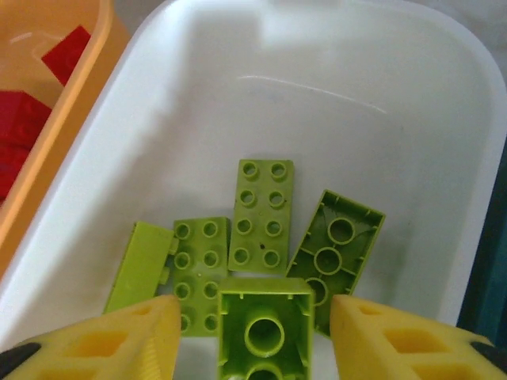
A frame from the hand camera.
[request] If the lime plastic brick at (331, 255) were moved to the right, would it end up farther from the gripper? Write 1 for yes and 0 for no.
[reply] 1
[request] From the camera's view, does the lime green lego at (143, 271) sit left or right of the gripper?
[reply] Left
